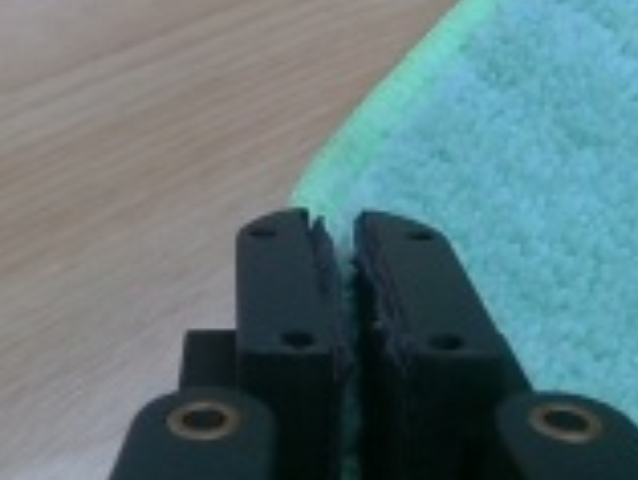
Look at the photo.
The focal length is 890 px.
true distance the spot at (469, 412) to the spot at (123, 254) ... 2 inches
depth at the spot at (371, 278) ... 4 inches
farther one between the spot at (469, 412) and the spot at (123, 254) ... the spot at (123, 254)
the spot at (587, 14)/the spot at (522, 477) farther from lens ... the spot at (587, 14)
depth at the spot at (266, 87) ... 5 inches
measured depth of the spot at (355, 201) ... 4 inches
dist the spot at (266, 87) to the spot at (371, 278) ... 2 inches
